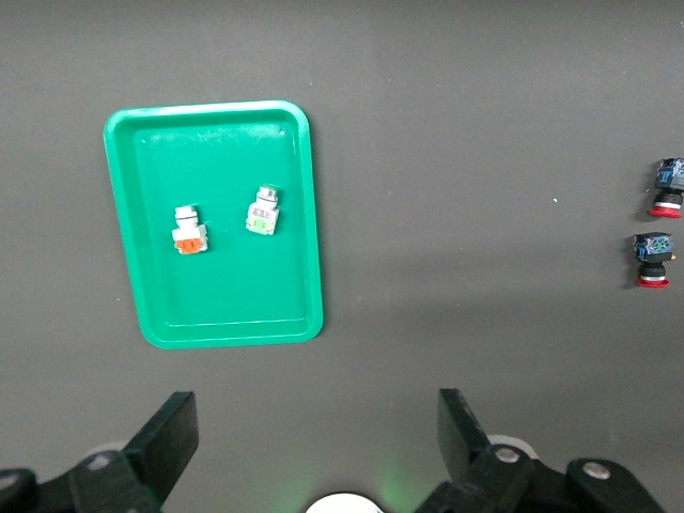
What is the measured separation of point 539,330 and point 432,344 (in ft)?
0.537

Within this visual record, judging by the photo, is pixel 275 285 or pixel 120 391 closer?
pixel 275 285

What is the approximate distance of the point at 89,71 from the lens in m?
0.528

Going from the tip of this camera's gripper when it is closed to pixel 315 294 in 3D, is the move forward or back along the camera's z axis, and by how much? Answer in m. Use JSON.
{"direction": "forward", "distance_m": 0.417}

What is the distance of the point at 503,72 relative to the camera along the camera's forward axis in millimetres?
533

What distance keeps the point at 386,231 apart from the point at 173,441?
0.479m

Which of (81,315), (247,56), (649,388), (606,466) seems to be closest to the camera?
(606,466)

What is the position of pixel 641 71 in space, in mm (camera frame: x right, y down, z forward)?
(386, -247, 535)

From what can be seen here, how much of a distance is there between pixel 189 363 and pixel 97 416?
0.182 metres

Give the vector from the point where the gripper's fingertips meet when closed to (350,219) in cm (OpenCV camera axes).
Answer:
(1.7, -12.0, 41.6)

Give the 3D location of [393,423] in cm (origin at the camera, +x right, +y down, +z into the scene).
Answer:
(7.8, 26.2, 66.6)

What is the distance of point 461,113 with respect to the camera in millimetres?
546

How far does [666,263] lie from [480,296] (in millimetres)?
276

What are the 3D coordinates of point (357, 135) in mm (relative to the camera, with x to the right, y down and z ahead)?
(16, -168, 552)

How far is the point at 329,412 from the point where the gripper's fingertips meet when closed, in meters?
0.526

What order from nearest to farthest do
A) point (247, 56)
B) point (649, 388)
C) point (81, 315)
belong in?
point (247, 56) → point (81, 315) → point (649, 388)

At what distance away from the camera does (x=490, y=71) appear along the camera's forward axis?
53.3 cm

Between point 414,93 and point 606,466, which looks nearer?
point 606,466

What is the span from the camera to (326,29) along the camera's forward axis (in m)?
0.519

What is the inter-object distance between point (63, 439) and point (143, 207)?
16.47 inches

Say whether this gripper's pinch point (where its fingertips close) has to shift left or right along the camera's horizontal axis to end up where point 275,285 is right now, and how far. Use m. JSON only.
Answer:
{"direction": "left", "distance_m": 0.091}

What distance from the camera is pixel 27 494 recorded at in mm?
97

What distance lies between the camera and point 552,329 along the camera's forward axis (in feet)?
2.056

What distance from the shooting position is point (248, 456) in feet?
2.229

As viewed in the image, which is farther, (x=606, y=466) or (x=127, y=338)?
(x=127, y=338)

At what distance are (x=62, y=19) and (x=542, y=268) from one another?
718 mm

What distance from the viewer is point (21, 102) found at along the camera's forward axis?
536 millimetres
